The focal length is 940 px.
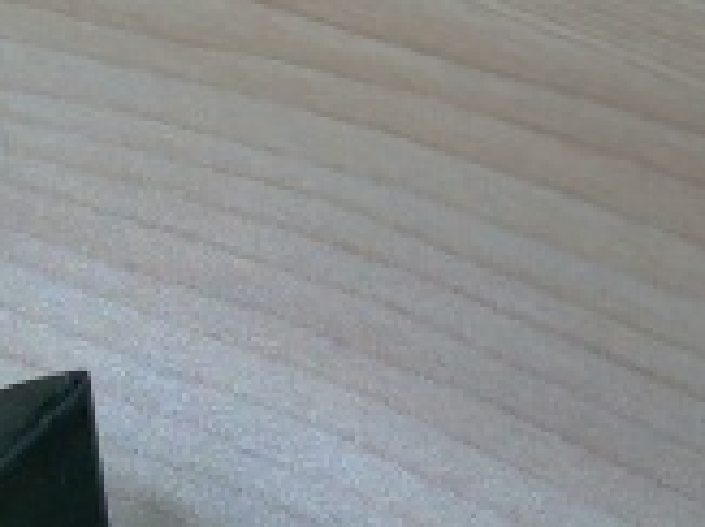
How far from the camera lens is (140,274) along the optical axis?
121mm

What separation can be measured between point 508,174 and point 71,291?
57mm

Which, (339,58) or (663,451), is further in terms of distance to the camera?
(339,58)

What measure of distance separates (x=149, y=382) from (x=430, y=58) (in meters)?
0.059

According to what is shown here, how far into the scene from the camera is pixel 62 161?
5.16 inches

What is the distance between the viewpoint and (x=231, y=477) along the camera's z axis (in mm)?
106

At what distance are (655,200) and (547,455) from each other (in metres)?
0.037

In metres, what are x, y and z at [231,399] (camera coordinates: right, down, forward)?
(-0.014, 0.016, 0.111)

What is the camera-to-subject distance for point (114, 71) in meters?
0.138

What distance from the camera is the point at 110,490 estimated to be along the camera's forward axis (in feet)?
0.350

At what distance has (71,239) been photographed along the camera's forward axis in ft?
0.409

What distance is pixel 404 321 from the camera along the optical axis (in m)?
0.113

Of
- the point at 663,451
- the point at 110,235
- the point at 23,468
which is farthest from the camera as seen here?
the point at 110,235

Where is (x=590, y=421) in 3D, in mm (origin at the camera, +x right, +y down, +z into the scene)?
(27, 18, 104)

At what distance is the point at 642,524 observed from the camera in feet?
0.319

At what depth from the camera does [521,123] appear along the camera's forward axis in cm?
12.6

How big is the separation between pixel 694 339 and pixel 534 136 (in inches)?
1.38

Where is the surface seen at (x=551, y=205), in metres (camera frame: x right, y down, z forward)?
(0.025, -0.007, 0.119)

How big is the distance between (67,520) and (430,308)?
50 millimetres

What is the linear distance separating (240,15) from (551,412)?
75 mm

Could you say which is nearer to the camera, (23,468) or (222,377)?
(23,468)

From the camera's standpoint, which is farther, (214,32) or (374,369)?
(214,32)

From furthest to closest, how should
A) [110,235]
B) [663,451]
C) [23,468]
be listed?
[110,235], [663,451], [23,468]
